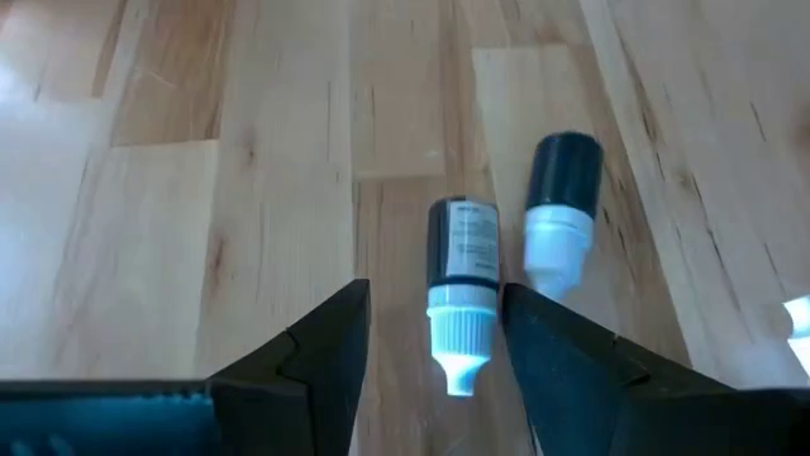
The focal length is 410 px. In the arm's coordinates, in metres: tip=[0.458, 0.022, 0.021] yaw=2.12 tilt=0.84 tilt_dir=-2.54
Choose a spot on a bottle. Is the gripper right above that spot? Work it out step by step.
Bottle: pixel (462, 223)
Where the gripper would land: (445, 302)
Error right in the image: about 0.004 m
Error up in the image: about 0.015 m
Image right, in the arm's axes = (cos(yaw), sin(yaw)) = (cos(2.12), sin(2.12)) = (-0.522, 0.853)
Image up, in the arm's axes = (-sin(yaw), cos(yaw)) = (-0.853, -0.522)
Move = error right * image right + error up * image up = 0.004 * (-0.522, 0.853) + 0.015 * (-0.853, -0.522) = (-0.015, -0.004) m
New position = tip + move = (0.458, 0.022) + (-0.015, -0.004) = (0.443, 0.018) m
Length of the move = sqrt((-0.015)^2 + (-0.004)^2) = 0.016 m
Lined up (within 0.02 m)? 0.016 < 0.02, so yes
